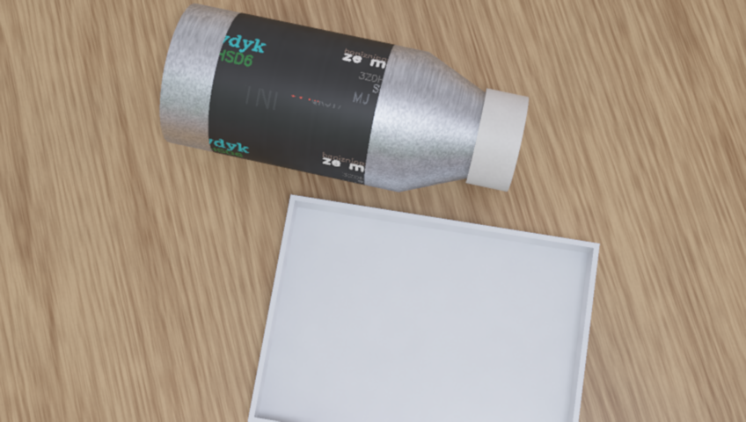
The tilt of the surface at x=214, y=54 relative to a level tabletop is 1 deg.
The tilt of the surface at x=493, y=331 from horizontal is 0 deg.
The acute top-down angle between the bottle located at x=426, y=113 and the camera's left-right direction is 13 deg.
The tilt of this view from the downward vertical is 13 deg.
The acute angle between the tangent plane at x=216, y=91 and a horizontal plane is 26 deg.
